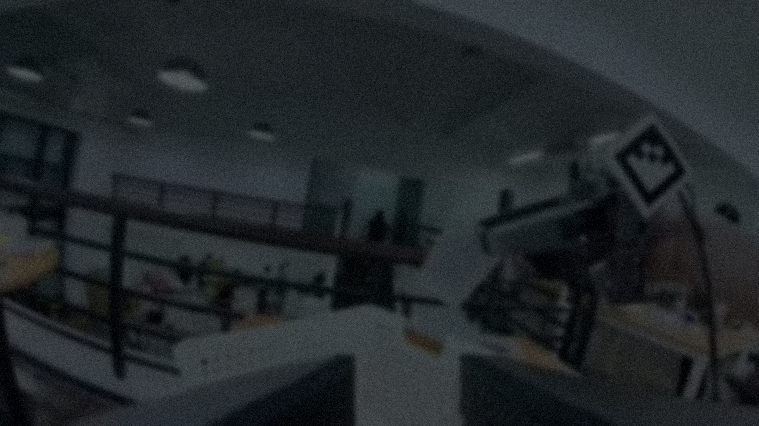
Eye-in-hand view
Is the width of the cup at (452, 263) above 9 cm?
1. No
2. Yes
1
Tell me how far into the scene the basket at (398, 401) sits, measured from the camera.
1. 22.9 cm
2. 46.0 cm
2
